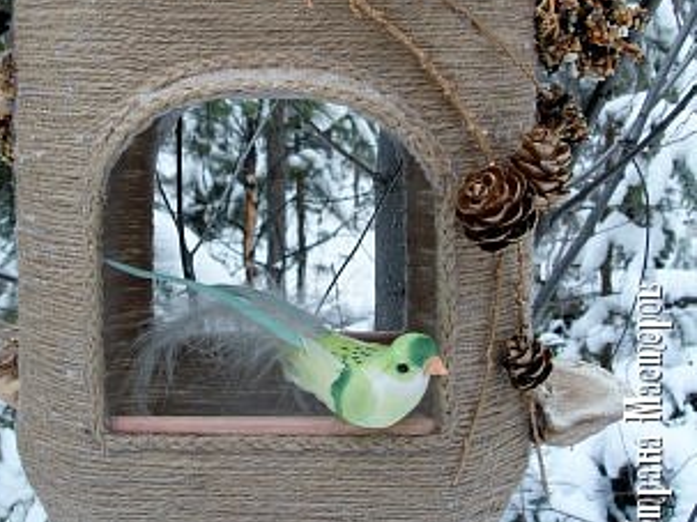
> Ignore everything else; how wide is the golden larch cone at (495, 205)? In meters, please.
0.025m
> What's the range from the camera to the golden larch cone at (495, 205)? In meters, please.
0.584m
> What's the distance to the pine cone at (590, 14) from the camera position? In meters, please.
0.632m
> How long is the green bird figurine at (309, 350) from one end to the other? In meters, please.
0.111m
